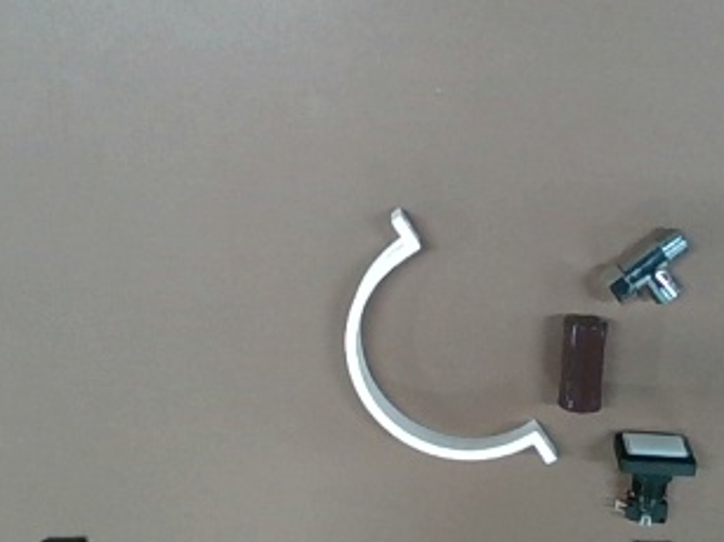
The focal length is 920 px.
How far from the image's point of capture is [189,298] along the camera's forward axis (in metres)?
0.643

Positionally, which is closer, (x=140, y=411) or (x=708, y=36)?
(x=708, y=36)

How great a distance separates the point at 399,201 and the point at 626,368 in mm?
193

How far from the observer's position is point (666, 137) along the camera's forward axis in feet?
1.914

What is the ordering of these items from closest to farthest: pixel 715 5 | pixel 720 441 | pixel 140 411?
pixel 715 5 → pixel 720 441 → pixel 140 411

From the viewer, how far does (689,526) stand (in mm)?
638

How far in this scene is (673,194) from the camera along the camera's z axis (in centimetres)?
59.0

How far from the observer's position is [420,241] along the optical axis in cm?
61.6

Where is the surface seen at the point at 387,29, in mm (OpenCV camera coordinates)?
(17, -157, 589)

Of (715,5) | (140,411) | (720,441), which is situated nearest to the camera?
(715,5)

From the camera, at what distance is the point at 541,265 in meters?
0.610

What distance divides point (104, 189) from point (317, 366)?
0.189 metres

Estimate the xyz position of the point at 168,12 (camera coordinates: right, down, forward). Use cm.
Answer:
(-12.6, -16.9, 60.3)

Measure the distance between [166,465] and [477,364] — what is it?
0.777ft

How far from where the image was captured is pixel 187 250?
25.04 inches

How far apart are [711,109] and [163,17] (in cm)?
36.2

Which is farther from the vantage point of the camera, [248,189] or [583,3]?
[248,189]

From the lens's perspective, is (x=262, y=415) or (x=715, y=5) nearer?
(x=715, y=5)

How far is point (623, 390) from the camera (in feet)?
2.040

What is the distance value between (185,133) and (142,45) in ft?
0.207

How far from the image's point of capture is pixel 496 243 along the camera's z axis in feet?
2.004

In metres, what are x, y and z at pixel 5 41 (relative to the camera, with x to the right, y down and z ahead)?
(-0.237, -0.154, 0.619)

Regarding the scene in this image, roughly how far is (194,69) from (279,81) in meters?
0.057
